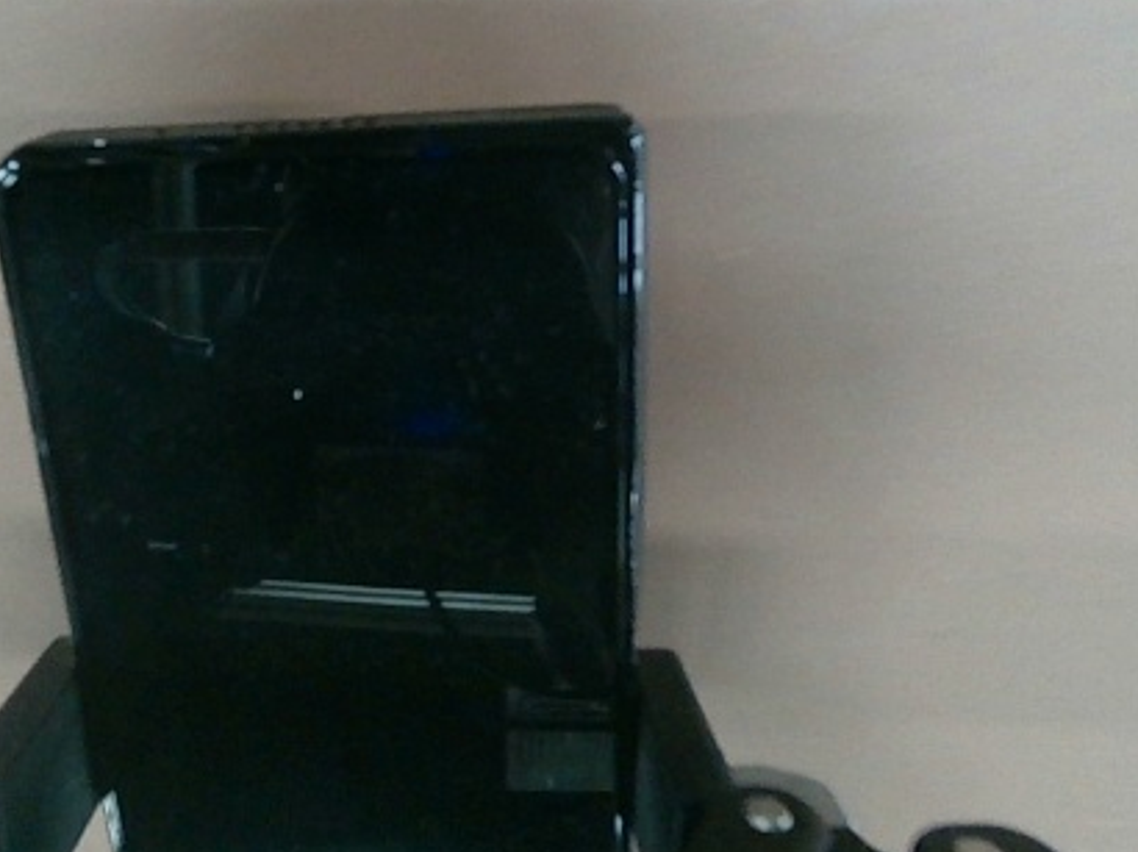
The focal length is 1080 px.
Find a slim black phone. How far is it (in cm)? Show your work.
Location: (331, 348)
Edge pixels: (54, 530), (634, 530)
Size in the image = 634 - 54 = 580 px
Actual size ~ 7.0 cm
Depth = focal length * actual size / size in the image = 1080 * 7.0 / 580 = 13.0 cm
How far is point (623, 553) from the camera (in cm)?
12.5
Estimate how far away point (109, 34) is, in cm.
15.5
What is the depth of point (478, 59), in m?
0.153
